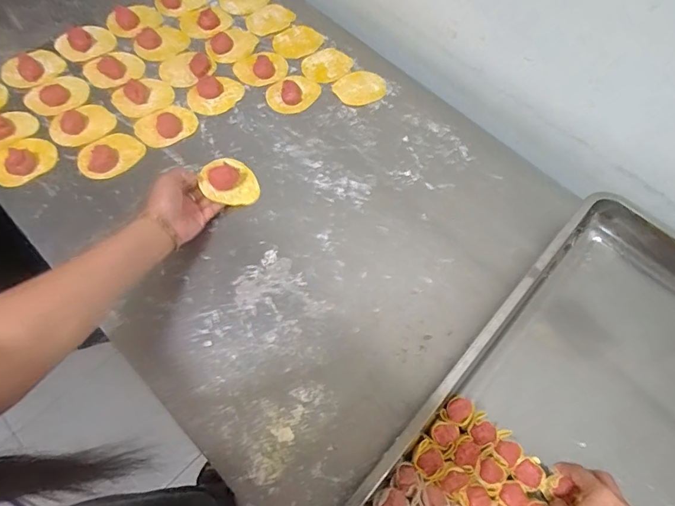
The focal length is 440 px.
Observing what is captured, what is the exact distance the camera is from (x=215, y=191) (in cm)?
61.4

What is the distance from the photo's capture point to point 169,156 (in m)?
0.674

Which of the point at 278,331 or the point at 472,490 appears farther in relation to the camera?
the point at 278,331

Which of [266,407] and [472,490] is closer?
[472,490]

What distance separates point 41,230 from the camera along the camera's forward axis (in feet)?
2.059

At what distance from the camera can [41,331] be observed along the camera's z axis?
1.256ft

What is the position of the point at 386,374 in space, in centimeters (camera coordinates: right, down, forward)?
(6.0, 14.8, 53.1)

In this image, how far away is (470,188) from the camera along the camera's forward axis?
2.093ft

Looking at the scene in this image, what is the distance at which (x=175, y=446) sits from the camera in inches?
47.51

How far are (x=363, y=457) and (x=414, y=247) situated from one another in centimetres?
27.0

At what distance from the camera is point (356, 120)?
27.53 inches

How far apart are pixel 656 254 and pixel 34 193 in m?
0.891

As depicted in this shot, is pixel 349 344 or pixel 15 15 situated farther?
pixel 15 15

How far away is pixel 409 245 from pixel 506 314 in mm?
159

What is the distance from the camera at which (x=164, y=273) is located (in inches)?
23.16

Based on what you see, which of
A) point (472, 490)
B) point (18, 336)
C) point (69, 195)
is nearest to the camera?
point (18, 336)

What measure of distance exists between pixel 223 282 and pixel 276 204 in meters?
0.132

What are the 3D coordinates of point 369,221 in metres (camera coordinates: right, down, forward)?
(0.046, -0.044, 0.617)

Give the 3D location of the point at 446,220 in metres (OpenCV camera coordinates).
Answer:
(0.156, -0.047, 0.614)

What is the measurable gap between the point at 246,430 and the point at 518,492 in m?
0.301

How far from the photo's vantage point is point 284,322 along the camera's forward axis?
1.828 feet

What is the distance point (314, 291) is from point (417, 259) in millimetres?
146

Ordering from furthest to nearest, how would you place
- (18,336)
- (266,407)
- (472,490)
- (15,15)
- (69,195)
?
(15,15) → (69,195) → (266,407) → (472,490) → (18,336)
